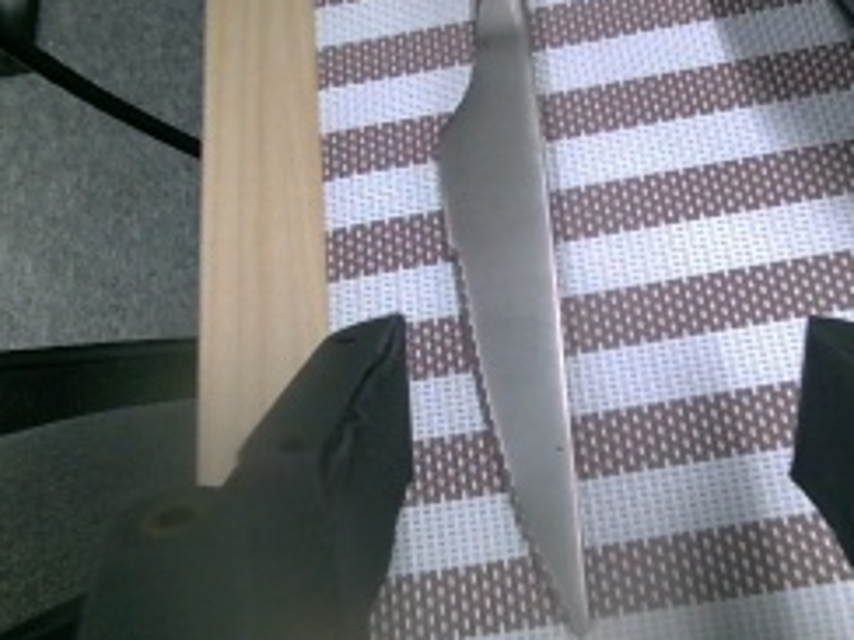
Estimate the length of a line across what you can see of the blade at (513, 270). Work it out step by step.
Actual size ≈ 1.8 cm
Edges: (464, 276), (554, 266)
Size in the image = √((554 - 464)² + (276 - 266)²) = 91 px
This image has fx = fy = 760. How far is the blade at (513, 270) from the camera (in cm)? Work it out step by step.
Depth = focal length · actual size / size in the image = 760 · 1.8 / 91 = 15.0 cm
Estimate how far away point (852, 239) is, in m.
0.14
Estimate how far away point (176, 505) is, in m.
0.07
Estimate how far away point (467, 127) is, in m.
0.16
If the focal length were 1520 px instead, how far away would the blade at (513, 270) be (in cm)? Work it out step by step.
Depth = focal length · actual size / size in the image = 1520 · 1.8 / 91 = 30.1 cm
